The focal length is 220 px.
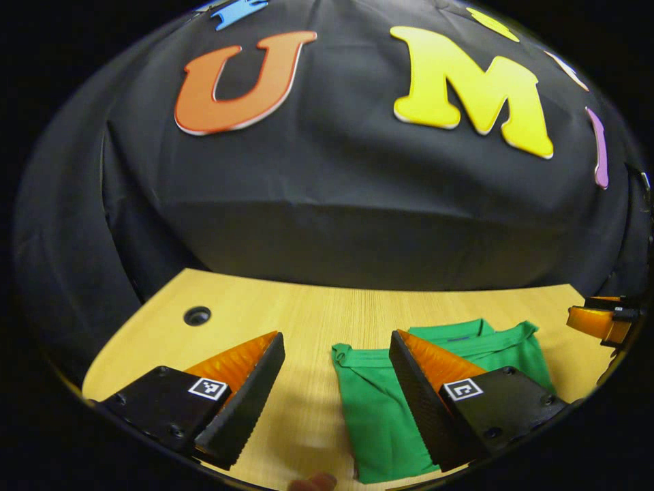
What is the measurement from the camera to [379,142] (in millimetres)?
288

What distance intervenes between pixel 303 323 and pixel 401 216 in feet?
0.802

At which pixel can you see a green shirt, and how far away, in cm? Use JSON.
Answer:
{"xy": [379, 402], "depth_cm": 17.9}

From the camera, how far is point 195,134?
1.013ft

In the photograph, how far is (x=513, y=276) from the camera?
35.0 cm

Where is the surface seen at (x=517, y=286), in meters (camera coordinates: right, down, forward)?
(0.441, 0.106, 0.355)

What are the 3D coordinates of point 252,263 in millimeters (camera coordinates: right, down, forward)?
(-146, 39, 406)

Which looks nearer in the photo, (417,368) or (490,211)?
(417,368)

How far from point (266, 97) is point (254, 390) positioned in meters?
0.423

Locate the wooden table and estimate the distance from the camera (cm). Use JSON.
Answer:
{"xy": [317, 320], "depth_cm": 31.9}

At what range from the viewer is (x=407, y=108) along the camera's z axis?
25.7 cm

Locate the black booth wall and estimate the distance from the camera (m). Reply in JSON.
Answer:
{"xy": [351, 204], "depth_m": 0.332}

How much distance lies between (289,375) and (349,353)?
8.4 cm

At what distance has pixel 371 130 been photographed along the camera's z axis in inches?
11.10

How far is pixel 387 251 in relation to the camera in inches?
14.20

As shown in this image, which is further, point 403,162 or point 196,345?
point 403,162

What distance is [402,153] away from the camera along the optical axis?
28.8 cm

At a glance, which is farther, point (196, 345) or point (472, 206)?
point (472, 206)

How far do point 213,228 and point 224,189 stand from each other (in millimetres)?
89

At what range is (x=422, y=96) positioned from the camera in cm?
24.3
